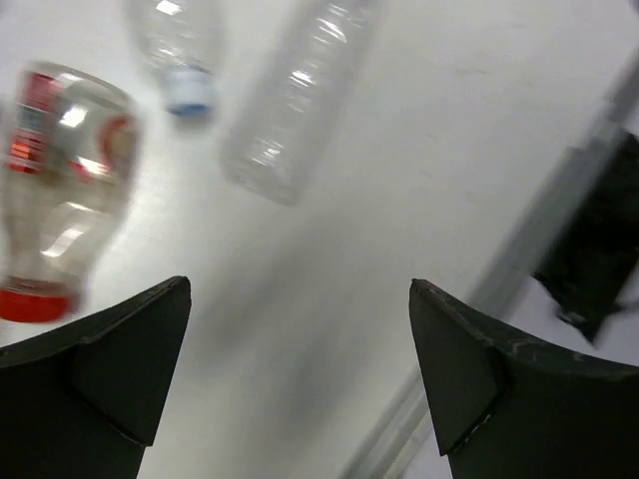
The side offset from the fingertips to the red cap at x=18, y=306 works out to 6in left.
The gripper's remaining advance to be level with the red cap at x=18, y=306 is 1in.
